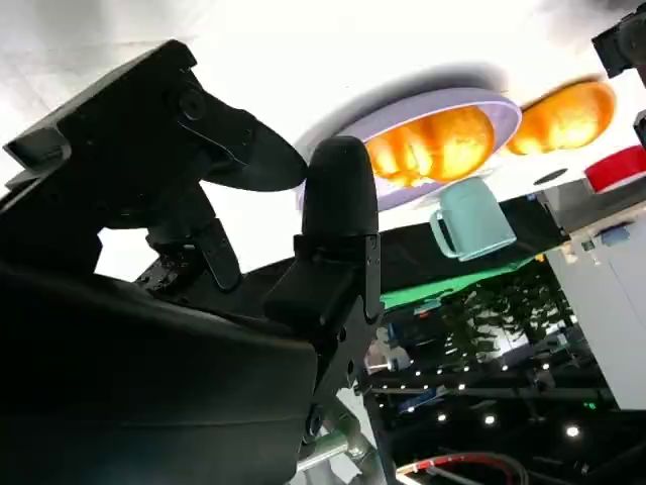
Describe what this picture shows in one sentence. A black robotic gripper is in front of a white table holding bread in a pale purple dish, another piece of bread, a light teal mug and a red object, with a dark room with lights beyond.
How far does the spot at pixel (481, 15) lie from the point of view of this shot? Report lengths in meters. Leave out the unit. 0.22
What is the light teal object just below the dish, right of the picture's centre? It is a mug with a handle.
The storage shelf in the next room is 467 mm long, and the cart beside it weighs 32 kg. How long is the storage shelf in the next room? The storage shelf is 467 mm long.
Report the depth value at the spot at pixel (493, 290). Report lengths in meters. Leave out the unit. 3.78
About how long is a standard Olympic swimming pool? An Olympic swimming pool is 50 metres long.
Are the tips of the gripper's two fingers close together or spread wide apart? The fingertips are close together.
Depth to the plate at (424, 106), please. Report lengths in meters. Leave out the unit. 0.25
